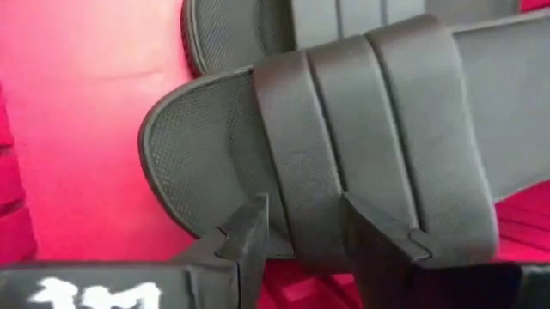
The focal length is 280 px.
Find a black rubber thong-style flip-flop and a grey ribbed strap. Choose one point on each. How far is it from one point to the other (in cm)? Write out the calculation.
Black rubber thong-style flip-flop: pixel (354, 116), depth ≈ 10.5 cm
Grey ribbed strap: pixel (290, 110), depth ≈ 10.6 cm
Offset in the image plane ≈ 2.4 cm
Depth offset = 10.6 − 10.5 = 0.1 cm
Total distance = √(offset in the image plane² + depth offset²) = √(2.4² + 0.1²) = 2.4 cm
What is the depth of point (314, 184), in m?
0.109
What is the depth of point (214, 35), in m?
0.160
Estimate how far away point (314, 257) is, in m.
0.115
